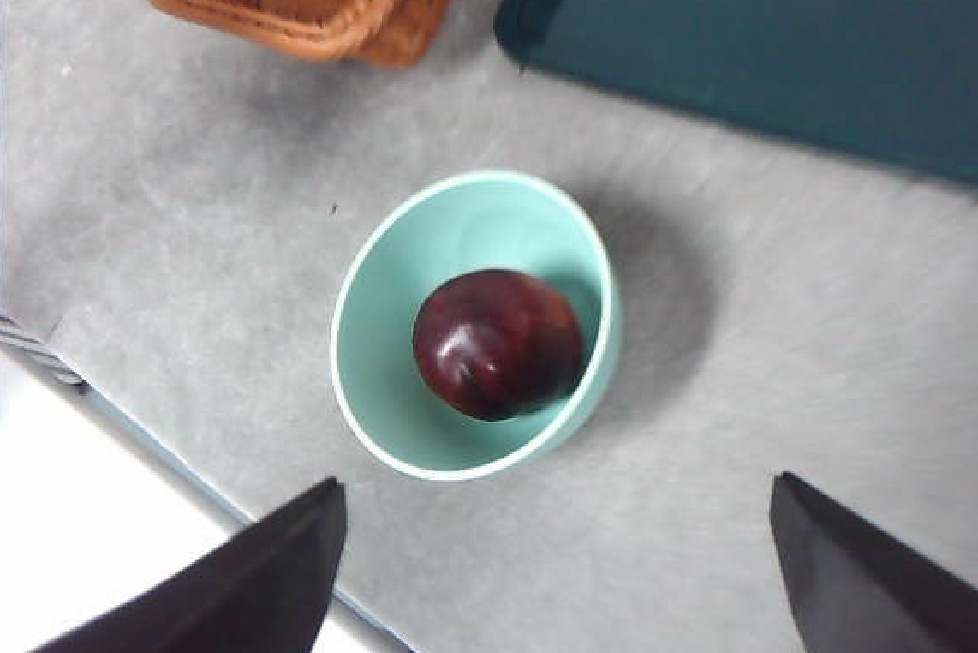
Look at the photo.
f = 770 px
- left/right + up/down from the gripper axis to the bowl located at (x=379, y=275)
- Left 2.9 inches, down 1.1 inches.
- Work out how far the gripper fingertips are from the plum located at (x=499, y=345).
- About 6.2 inches.
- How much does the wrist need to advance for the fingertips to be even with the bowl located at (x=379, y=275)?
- About 7.8 inches.
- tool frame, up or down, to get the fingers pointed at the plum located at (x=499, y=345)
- Down.
